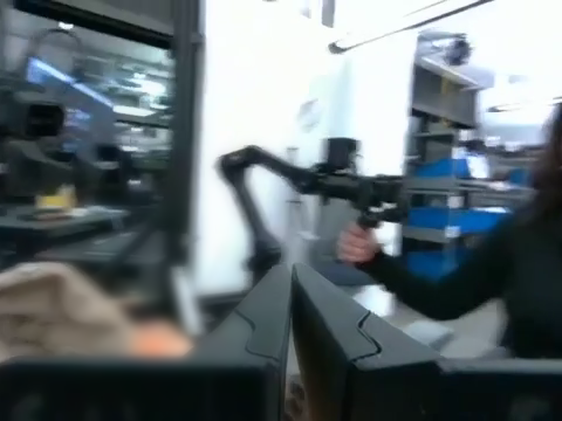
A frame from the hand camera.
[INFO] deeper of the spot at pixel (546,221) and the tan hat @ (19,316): spot at pixel (546,221)
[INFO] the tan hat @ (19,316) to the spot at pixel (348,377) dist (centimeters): 36.9
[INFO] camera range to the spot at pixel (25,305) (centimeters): 32.2
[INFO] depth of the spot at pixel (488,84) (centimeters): 392.6
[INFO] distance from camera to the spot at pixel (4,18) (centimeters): 229.7
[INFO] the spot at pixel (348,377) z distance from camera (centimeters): 6.1
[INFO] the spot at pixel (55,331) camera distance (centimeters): 33.7
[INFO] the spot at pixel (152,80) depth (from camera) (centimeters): 286.8
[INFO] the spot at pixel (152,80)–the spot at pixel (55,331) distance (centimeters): 287.7
